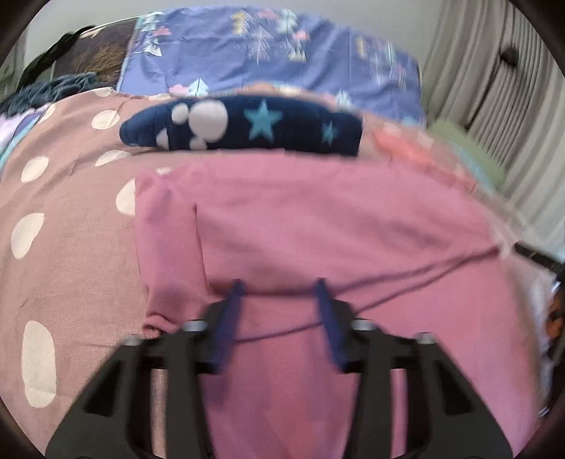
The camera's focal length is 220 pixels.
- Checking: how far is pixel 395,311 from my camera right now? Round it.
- 14 cm
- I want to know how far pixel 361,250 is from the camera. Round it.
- 17 cm
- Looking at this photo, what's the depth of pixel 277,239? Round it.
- 16 cm
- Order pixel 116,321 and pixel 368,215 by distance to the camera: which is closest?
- pixel 116,321
